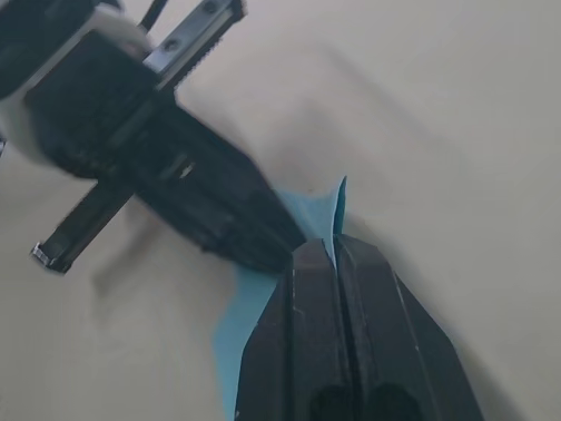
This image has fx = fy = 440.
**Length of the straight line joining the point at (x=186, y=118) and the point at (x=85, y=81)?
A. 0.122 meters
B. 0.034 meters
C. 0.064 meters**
B.

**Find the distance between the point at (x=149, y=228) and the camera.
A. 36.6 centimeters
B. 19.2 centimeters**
B.

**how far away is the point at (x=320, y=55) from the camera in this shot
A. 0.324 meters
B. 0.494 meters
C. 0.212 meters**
C.

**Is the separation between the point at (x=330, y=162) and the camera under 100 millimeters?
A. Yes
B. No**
B.

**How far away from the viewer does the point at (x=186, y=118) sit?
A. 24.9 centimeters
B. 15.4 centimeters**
B.

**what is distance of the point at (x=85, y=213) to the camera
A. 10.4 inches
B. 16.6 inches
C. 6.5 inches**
C.

